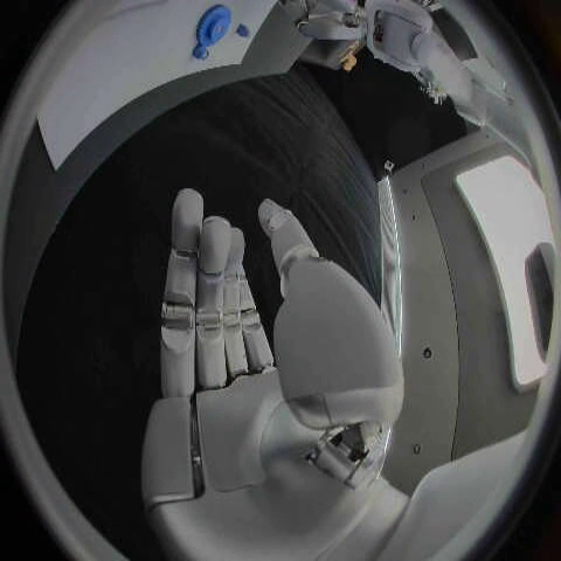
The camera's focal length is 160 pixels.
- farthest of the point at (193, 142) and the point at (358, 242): point at (358, 242)
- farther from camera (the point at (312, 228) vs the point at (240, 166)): point at (312, 228)
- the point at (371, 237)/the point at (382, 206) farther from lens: point at (382, 206)
